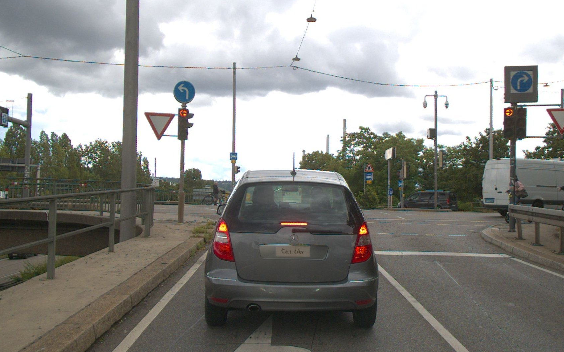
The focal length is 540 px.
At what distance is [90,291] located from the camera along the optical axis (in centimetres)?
607

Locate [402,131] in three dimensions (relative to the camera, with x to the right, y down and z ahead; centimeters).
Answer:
(1375, -487, 6089)

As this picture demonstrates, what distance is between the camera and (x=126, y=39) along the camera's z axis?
38.0 feet

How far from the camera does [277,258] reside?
504cm

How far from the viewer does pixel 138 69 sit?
1174cm

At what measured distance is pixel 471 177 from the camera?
159 ft

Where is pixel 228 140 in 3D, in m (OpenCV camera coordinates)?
(-4.31, -2.74, 43.43)

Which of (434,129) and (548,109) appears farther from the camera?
(434,129)

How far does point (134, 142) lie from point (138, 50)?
6.34ft

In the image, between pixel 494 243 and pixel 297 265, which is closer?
pixel 297 265

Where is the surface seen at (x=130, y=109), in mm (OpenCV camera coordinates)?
(-3242, -1375, 11580)

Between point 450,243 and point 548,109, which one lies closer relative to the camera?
point 450,243

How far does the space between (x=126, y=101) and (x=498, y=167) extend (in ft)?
60.3

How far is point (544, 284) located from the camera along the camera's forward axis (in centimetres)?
786

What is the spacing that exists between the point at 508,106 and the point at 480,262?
6.94 metres

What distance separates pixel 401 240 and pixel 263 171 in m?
8.54

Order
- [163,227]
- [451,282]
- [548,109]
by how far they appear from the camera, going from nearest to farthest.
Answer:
1. [451,282]
2. [163,227]
3. [548,109]

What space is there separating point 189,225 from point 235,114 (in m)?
32.4

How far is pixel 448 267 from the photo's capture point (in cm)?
929

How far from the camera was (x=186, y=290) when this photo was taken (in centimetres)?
714

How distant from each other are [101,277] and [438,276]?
500cm

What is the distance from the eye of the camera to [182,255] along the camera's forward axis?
8923 mm

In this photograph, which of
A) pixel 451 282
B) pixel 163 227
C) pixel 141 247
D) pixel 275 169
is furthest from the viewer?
pixel 163 227
